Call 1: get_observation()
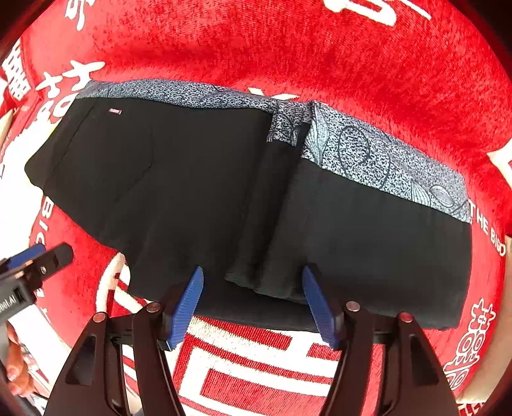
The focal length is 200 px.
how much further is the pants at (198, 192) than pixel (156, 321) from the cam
8.4 cm.
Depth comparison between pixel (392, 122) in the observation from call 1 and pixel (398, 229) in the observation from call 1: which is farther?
Pixel (392, 122) in the observation from call 1.
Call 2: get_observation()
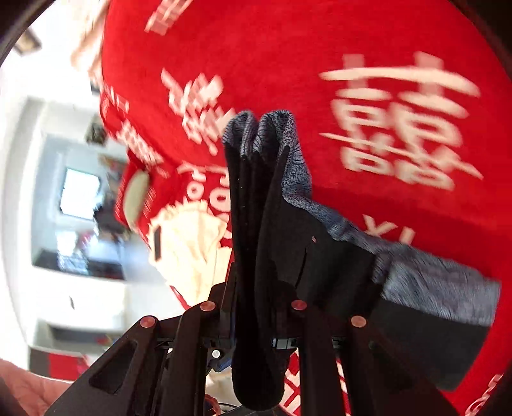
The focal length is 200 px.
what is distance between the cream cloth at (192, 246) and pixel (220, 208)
14.6 cm.
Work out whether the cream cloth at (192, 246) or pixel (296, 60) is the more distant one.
The cream cloth at (192, 246).
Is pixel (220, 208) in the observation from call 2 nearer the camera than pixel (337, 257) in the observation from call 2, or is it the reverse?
Pixel (337, 257) in the observation from call 2.
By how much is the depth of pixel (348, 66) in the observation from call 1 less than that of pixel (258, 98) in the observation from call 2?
9.6 cm.
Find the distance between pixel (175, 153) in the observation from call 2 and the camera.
58.7 cm.
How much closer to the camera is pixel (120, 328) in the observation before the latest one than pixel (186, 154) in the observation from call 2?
47.2 cm.
